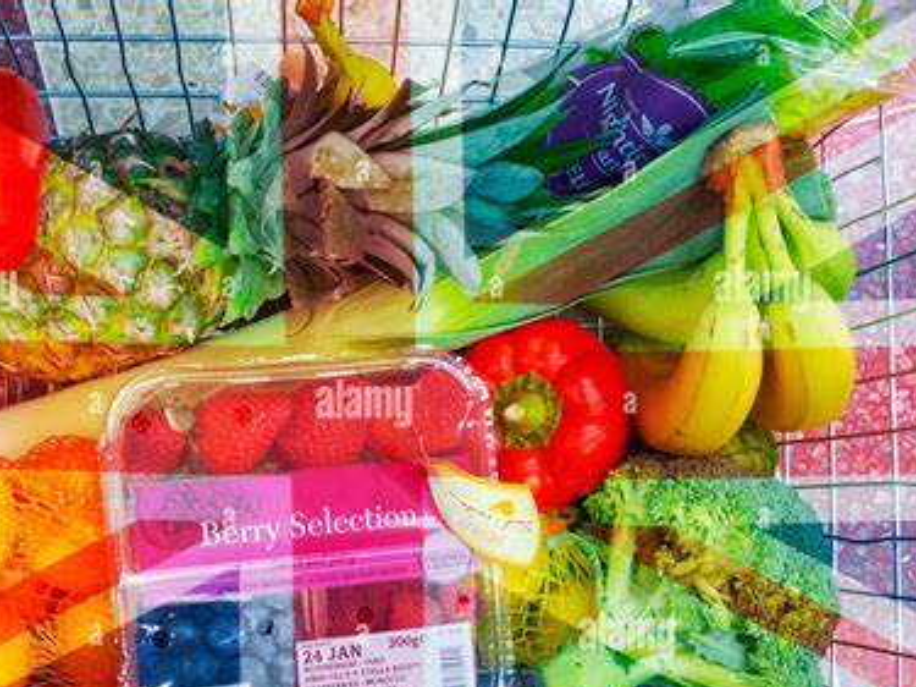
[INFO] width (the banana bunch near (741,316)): 4.6 inches.
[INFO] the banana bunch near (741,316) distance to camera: 35.9 inches.
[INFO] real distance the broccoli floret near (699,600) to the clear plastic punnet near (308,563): 7.3 inches.
